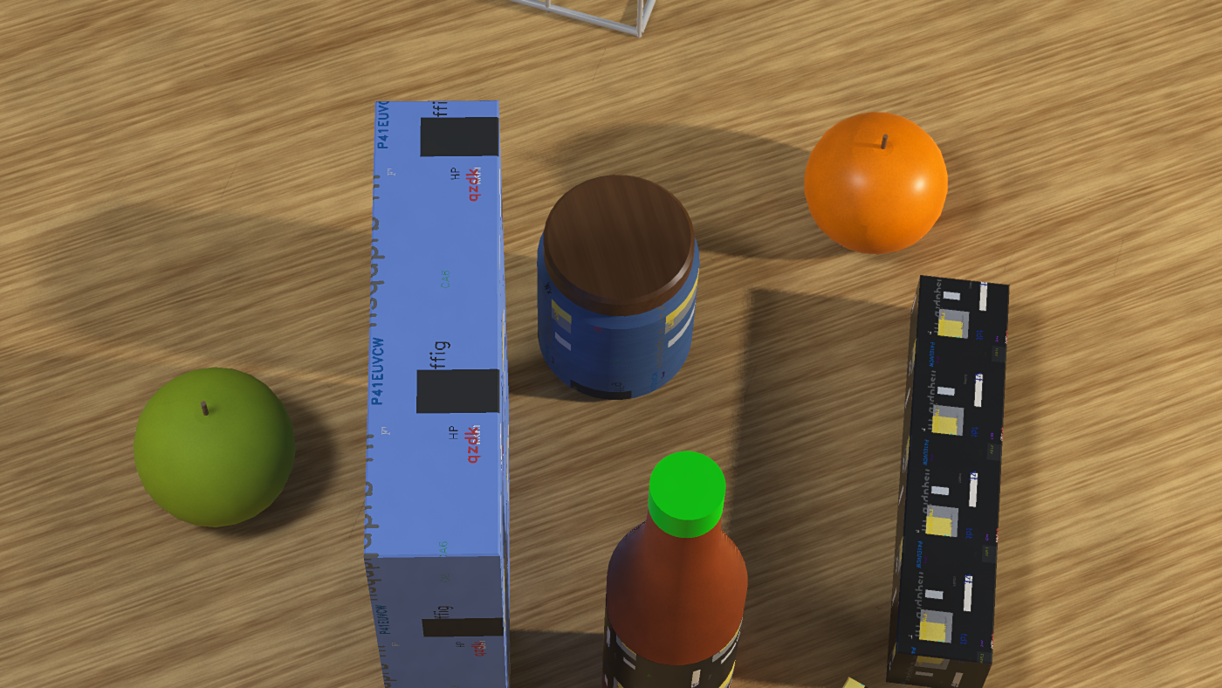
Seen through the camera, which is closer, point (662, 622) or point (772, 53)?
point (662, 622)

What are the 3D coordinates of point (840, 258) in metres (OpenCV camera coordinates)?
(0.119, -0.045, 1.310)

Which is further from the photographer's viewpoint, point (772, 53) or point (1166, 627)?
point (772, 53)

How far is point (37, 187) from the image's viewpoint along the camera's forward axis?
4.331 feet

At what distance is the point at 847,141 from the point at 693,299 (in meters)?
0.121

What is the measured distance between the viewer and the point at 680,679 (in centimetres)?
109.2

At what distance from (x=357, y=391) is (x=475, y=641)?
287mm

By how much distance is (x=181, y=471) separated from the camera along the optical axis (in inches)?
46.29

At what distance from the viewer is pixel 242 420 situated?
3.876 ft

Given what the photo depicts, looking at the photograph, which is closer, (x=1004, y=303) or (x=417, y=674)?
(x=417, y=674)

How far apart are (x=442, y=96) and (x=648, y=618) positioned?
40.4 cm

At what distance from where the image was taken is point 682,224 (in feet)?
3.942

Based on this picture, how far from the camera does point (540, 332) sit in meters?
1.256

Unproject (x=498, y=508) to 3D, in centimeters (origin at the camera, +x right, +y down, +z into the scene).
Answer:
(-4.2, 6.1, 94.2)

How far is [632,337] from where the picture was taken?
1205 mm

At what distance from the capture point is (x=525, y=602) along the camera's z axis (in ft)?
3.982

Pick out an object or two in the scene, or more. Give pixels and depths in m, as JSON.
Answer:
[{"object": "jar", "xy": [616, 287], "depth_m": 1.184}]

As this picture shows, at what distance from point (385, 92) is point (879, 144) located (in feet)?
0.896
